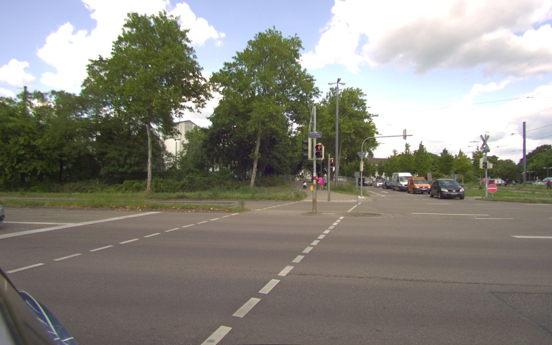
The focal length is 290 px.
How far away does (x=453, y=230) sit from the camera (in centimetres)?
804

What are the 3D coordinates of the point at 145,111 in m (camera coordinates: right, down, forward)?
(-8.62, -4.02, 19.64)

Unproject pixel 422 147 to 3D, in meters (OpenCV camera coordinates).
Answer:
(21.63, -3.38, 41.24)

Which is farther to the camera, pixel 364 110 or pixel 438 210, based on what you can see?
pixel 364 110

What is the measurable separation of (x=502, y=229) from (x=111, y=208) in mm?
14288

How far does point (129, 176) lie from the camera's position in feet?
92.1

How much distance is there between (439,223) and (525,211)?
7568 millimetres

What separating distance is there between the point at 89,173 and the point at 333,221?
2833 cm

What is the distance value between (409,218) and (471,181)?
7280 centimetres

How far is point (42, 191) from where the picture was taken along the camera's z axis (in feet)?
88.0

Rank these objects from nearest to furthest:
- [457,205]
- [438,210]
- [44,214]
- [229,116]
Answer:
1. [44,214]
2. [438,210]
3. [457,205]
4. [229,116]

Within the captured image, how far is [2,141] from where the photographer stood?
24.4 metres

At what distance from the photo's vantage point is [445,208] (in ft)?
48.8

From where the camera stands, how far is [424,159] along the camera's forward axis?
1619 inches

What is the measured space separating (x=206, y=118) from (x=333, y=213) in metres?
26.6

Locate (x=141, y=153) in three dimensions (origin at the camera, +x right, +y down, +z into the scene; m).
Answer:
(-12.10, -1.68, 26.75)

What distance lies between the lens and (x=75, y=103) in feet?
81.0

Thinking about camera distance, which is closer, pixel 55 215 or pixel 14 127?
pixel 55 215

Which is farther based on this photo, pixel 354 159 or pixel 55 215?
pixel 354 159

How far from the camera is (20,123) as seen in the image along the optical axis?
24176 millimetres

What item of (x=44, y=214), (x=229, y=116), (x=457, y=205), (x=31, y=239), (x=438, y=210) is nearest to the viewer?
(x=31, y=239)

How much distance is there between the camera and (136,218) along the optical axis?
408 inches

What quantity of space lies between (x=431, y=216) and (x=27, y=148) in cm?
3210
